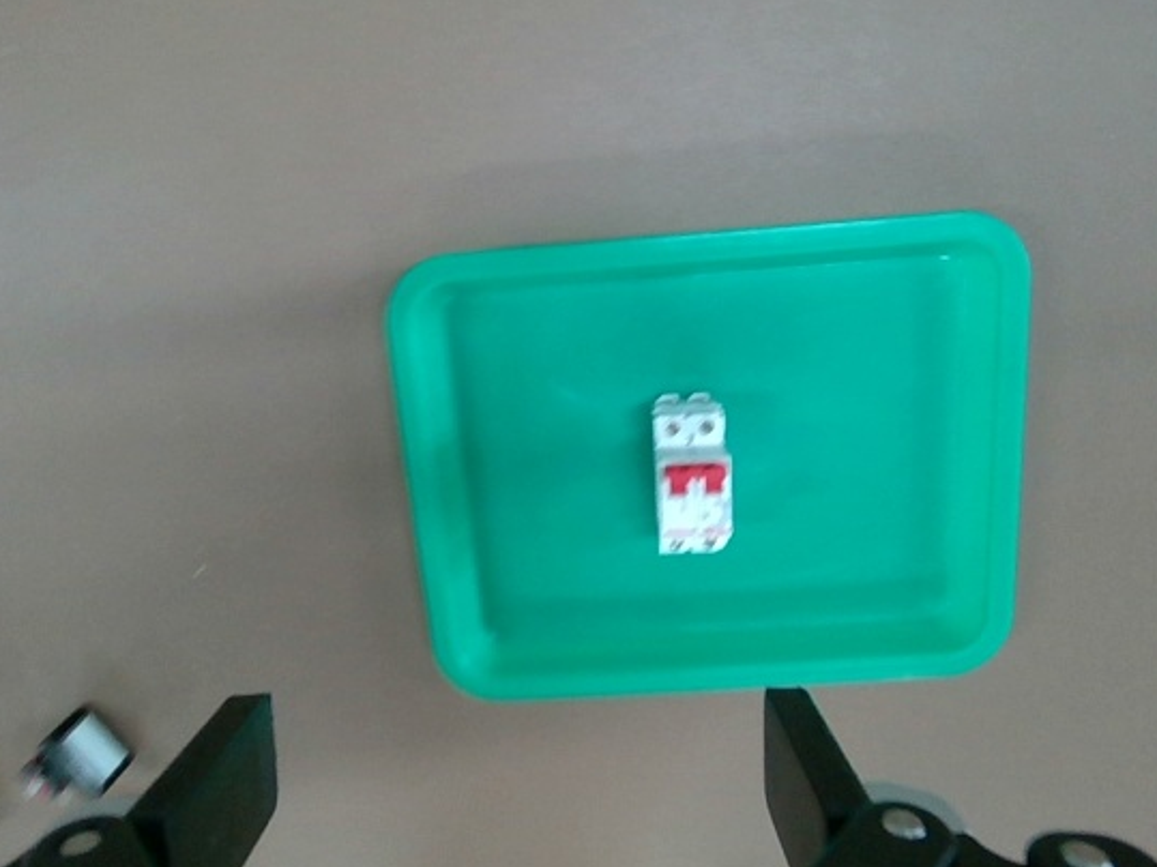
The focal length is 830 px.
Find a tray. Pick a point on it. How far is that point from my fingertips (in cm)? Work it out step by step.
Where the fingertips would meet: pixel (519, 705), depth ~ 16.4 cm
Tray: pixel (441, 528), depth ~ 47.4 cm
Ahead = object depth - fingertip depth = 47.4 - 16.4 = 31.0 cm
Right of the fingertips ~ -6.5 cm
Down from the fingertips ~ 1.2 cm
Straight-line distance = sqrt(ahead**2 + right**2 + down**2) = sqrt(31.0**2 + (-6.5)**2 + 1.2**2) = 31.7 cm
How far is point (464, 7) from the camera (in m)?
0.420
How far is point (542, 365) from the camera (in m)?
0.467
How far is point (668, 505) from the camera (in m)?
0.418
